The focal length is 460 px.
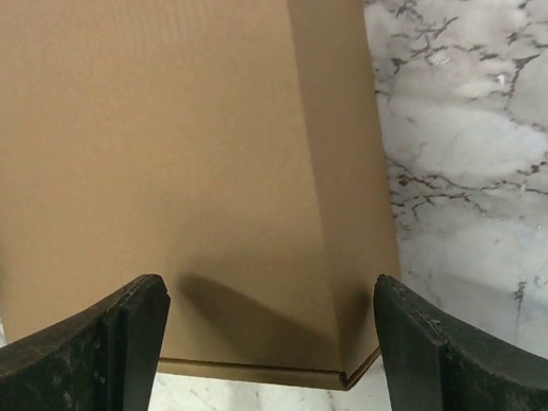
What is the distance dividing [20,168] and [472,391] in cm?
19.3

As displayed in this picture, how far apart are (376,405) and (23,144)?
18.5 centimetres

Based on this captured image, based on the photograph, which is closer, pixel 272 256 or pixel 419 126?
pixel 272 256

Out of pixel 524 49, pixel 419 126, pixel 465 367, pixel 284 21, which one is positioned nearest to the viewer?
pixel 465 367

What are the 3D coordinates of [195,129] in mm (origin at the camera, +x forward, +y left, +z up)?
(146, 24, 24)

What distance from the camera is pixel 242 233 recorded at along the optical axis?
0.141 metres

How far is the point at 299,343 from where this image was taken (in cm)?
13.6

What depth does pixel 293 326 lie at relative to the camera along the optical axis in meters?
0.136

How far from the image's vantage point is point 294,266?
0.134 meters

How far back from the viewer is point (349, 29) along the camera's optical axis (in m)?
0.162

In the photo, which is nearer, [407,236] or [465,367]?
[465,367]

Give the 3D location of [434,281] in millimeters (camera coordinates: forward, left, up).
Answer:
(174, -61, -29)

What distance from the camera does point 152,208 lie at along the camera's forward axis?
0.159 metres

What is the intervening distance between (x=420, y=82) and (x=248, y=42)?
0.070 metres

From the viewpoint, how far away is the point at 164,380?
0.857 feet

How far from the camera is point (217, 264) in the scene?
5.80 inches

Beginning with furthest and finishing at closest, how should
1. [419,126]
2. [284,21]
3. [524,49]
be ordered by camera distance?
[419,126] → [524,49] → [284,21]

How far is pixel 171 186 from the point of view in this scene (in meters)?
0.153

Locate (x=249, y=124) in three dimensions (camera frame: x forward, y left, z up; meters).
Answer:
(0.136, 0.007, 0.024)

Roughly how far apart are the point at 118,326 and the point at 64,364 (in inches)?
0.98

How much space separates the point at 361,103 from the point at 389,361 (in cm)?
8.9

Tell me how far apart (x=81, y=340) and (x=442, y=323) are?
7.5 cm

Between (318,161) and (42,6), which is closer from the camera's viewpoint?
(318,161)
